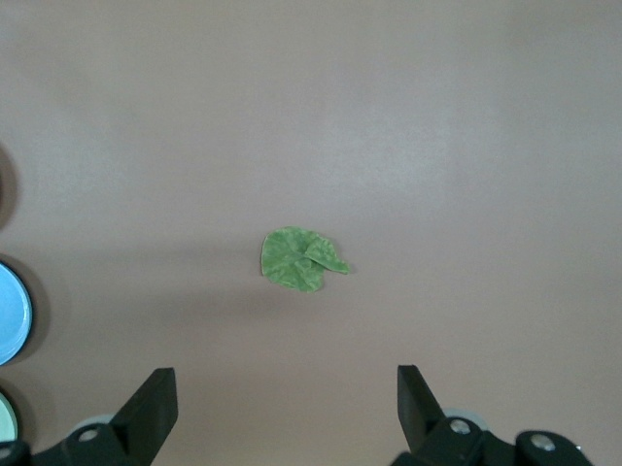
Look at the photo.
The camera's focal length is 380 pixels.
[request] Please report the distance between the lens and the surface at (141,105). Report lengths in cm. Leave out the unit.
[reply] 59.6
[request] Find the depth of the surface at (508,315). Report lengths in cm. Leave out the unit.
[reply] 61.8
[request] What's the range from the camera to the surface at (267,47) (cm)? Leave out the unit.
[reply] 58.2
[request] What's the distance from my viewpoint to the surface at (55,144) (cm)? Leave out the unit.
[reply] 60.7
[request] The surface at (402,324) is how far from the camera (cm)? Leave out the unit.
[reply] 62.4
[request] The surface at (466,140) is how far from the camera (cm)? Leave out the unit.
[reply] 59.0
[request] quick q: the surface at (514,25) under 30 cm from the cam? (yes/no)
[reply] no
